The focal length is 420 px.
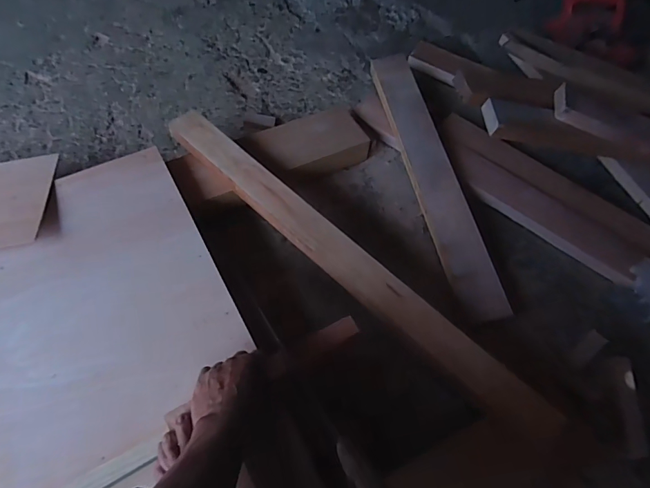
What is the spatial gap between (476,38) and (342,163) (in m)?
0.60

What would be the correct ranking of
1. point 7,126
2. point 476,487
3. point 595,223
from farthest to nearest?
point 7,126 → point 595,223 → point 476,487

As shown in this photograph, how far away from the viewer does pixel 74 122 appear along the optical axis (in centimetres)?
94.2

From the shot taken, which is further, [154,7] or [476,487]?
[154,7]

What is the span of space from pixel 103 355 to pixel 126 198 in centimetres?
27.4

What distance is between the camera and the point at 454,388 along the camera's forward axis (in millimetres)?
626

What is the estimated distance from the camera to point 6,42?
104.6 cm

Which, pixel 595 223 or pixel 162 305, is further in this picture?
pixel 595 223

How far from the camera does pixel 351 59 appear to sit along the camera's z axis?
1.08 meters

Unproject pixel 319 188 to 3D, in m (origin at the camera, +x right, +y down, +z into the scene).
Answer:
(-0.012, -0.118, 0.882)

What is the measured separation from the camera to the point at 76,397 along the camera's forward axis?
1.868ft

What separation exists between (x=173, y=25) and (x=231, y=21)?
0.15m

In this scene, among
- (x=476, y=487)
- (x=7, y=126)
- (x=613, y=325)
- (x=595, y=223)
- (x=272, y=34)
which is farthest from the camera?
(x=272, y=34)

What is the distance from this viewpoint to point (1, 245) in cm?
64.7

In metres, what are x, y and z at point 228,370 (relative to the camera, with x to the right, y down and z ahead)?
(-0.114, 0.149, 0.494)

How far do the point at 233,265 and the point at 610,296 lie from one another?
2.221ft

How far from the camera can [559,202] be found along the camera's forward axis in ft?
2.77

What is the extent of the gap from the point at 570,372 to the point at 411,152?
0.48 meters

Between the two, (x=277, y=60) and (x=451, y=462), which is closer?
(x=451, y=462)

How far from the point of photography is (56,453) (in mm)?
537

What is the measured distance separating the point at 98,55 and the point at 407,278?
941 mm

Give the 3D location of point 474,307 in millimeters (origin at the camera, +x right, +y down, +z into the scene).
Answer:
(262, 111, 729)

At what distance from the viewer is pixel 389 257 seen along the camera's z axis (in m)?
0.80
